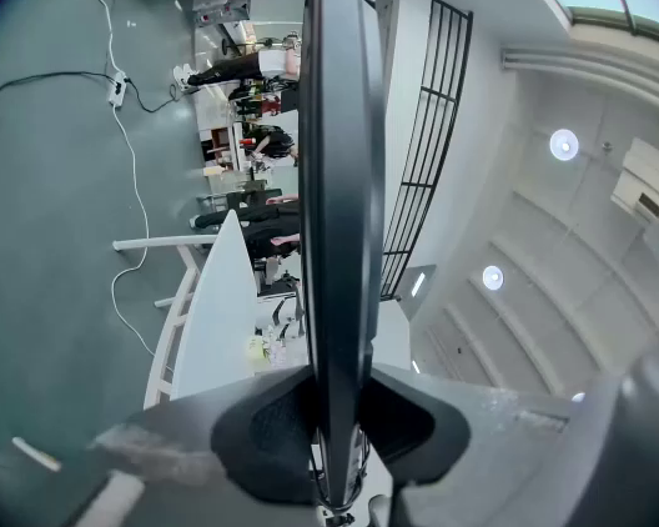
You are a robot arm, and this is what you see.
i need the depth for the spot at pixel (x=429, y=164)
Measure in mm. It's about 2688 mm away.
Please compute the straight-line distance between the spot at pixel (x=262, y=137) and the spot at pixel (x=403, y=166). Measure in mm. Just about 2053 mm.
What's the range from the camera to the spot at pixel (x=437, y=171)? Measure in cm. 278.6 cm.
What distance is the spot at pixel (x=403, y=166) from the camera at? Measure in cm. The spot at pixel (x=403, y=166) sits about 249.0 cm away.
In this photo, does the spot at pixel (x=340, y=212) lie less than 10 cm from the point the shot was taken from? Yes
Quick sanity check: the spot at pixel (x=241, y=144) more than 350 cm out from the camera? No
